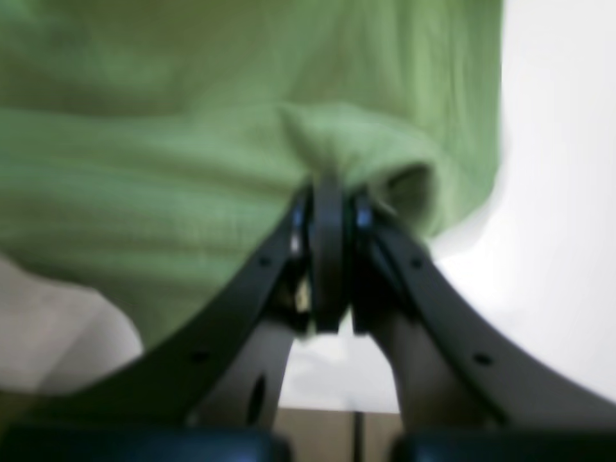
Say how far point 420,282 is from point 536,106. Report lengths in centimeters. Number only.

19.4

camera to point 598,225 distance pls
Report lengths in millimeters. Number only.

217

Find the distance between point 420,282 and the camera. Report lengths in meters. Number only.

0.073

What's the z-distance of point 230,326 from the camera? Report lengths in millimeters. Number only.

66

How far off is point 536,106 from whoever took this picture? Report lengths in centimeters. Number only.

20.2

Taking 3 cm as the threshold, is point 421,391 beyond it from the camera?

Yes.

